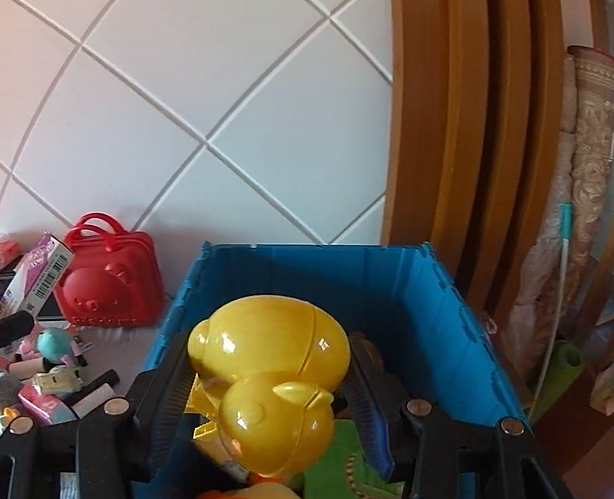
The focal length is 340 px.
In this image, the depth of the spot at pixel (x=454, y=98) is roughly 64.5 cm.
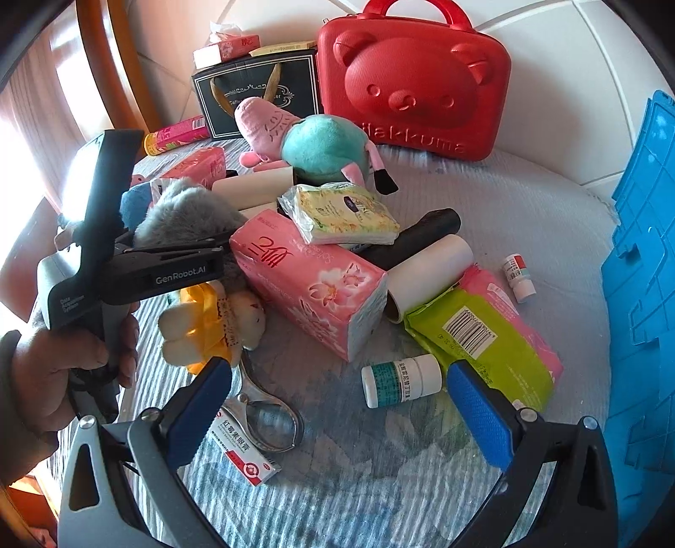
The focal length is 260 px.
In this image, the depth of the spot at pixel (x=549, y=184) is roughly 36.0 cm.
